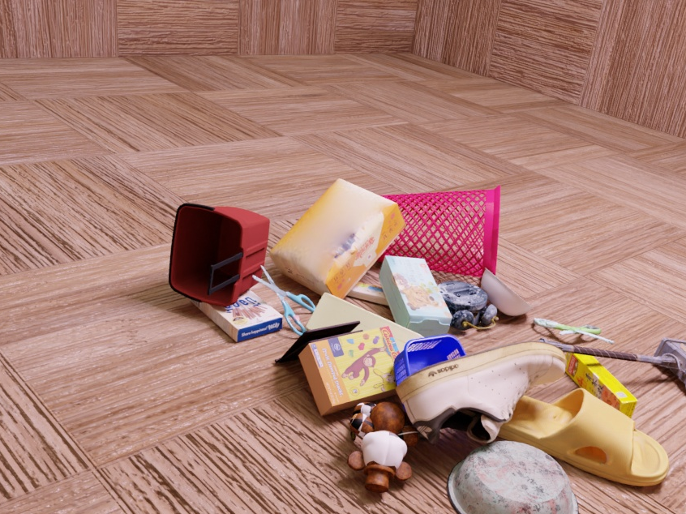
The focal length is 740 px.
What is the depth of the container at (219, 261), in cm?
111.4
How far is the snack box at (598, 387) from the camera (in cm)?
110.4
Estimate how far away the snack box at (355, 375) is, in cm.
100.1
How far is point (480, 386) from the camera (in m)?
0.88
